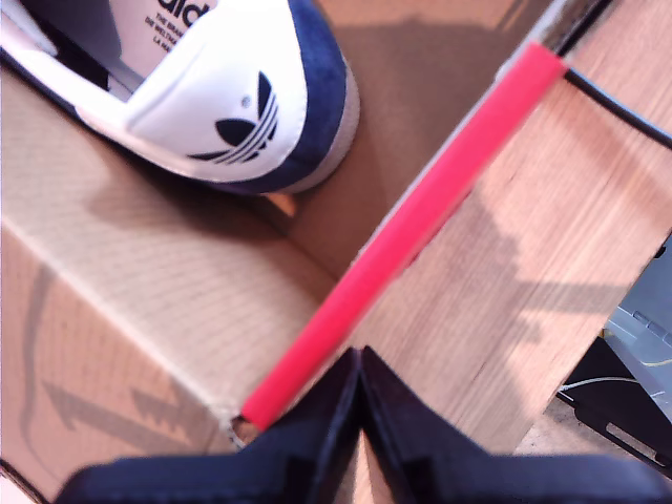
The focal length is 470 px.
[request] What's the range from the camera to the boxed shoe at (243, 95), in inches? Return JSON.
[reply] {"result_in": 4.9}
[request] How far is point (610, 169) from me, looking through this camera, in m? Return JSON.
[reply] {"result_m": 0.170}
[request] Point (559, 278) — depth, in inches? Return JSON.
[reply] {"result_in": 7.0}
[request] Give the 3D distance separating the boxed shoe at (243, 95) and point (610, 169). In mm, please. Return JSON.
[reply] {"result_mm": 129}
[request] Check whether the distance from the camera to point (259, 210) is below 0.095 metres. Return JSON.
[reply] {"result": false}
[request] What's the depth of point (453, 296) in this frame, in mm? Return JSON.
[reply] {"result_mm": 188}
